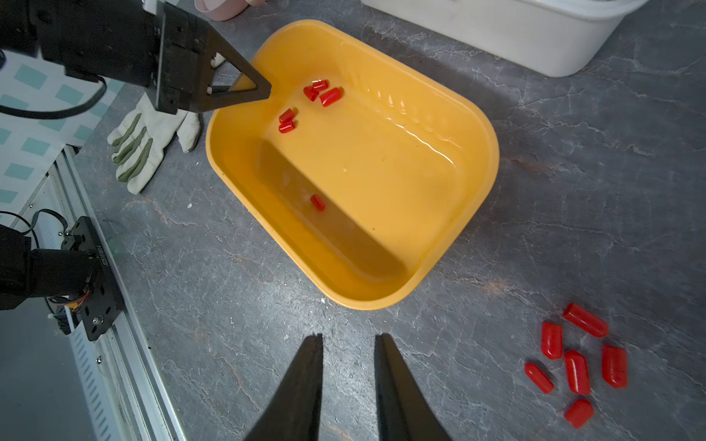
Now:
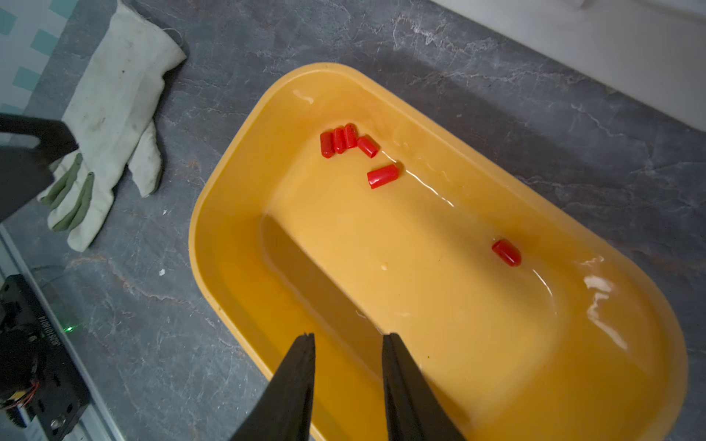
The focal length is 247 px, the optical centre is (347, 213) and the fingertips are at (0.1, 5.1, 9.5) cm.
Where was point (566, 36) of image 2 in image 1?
[457, 22]
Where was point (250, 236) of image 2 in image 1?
[252, 151]
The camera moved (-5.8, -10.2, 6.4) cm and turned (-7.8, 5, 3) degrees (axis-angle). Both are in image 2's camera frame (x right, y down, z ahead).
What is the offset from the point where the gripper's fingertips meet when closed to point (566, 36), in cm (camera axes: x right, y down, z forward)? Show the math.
Same point in image 1: (457, 22)
Lens distortion: small
Corrected for the turn = (457, 22) rotated by (7.8, -5, -3) degrees = (432, -36)
Shift in x = 432 − 566 = -134 px
Pixels from centre = 432 − 347 = 85 px
Depth = (focal length × move right − pixels from centre × move ahead) ÷ shift = (247 × (-5.8) − 85 × 6.4) ÷ (-134) = (-1432.6 − 544) ÷ (-134) = -1976.6 ÷ (-134) = 14.8 cm
Right of the camera ≈ 13.2 cm
Down from the camera ≈ -10.0 cm
Offset = (right, down, depth) − fingertips = (13.2, -10.0, 14.8) − (0.1, 5.1, 9.5) = (13.1, -15.1, 5.3) cm
Would the fingertips close on that exact spot? no
